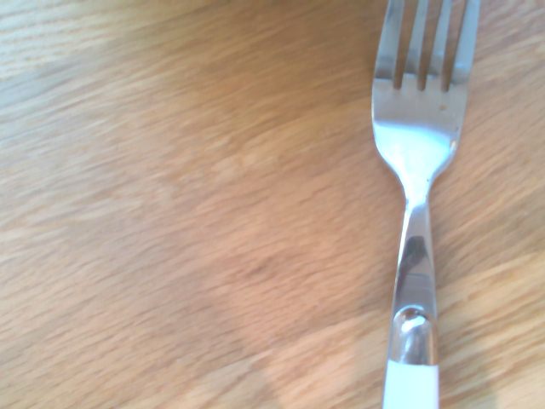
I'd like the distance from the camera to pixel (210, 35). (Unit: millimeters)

168 mm

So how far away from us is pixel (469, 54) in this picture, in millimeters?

165 mm

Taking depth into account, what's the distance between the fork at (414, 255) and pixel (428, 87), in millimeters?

53 mm

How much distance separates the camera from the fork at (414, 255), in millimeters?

157 mm

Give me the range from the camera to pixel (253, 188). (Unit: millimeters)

166 mm

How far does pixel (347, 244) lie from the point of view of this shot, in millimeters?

166 mm

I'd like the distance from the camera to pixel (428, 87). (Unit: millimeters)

164 mm

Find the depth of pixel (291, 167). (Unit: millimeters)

167 mm

